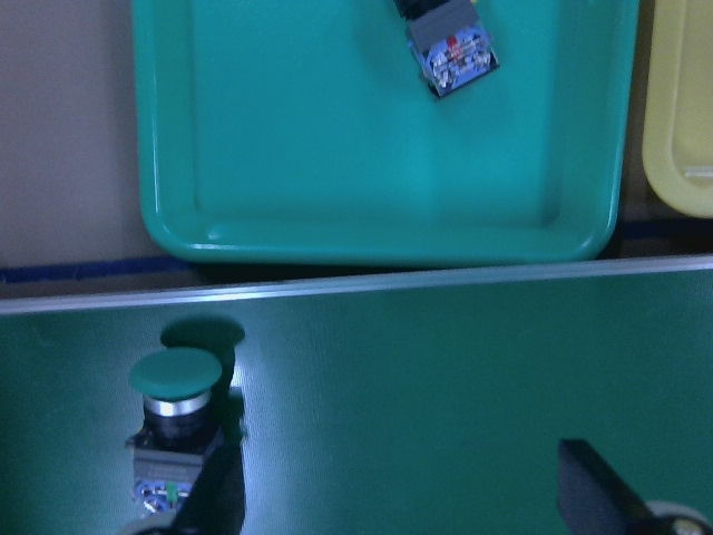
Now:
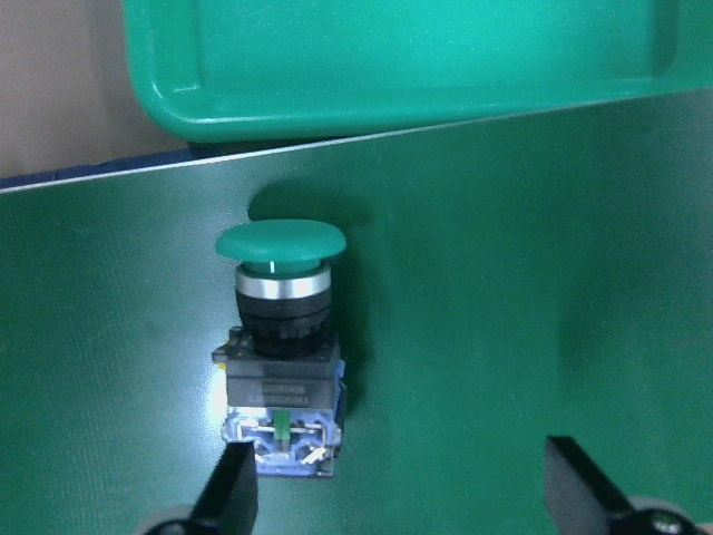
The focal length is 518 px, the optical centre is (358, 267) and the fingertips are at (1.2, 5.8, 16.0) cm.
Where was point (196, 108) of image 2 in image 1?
[192, 234]
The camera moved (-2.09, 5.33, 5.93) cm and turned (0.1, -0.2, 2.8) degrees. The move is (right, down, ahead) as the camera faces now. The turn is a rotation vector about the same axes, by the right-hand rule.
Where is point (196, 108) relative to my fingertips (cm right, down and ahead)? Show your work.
Same point in image 1: (192, 234)
Lens distortion: small
Corrected for the turn = (192, 234) rotated by (-0.1, 0.2, -2.8) degrees = (193, 243)
Shift in y = 243 − 108 = 135 px
Pixels from centre = 243 − 267 = -24 px
Depth = (focal length × move down − pixels from centre × move ahead) / shift = (518 × 5.33 − (-24) × 5.93) / 135 = (2760.94 − (-142.32)) / 135 = 2903.26 / 135 = 21.5 cm
Right of the camera = (x − centre x) × depth / focal length = (196 − 358) × 21.5 / 518 = -6.7 cm
Down from the camera = (y − centre y) × depth / focal length = (108 − 267) × 21.5 / 518 = -6.6 cm
Offset = (right, down, depth) − fingertips = (-6.7, -6.6, 21.5) − (1.2, 5.8, 16.0) = (-7.9, -12.4, 5.5) cm
If I closed now, would that point be between the fingertips? no
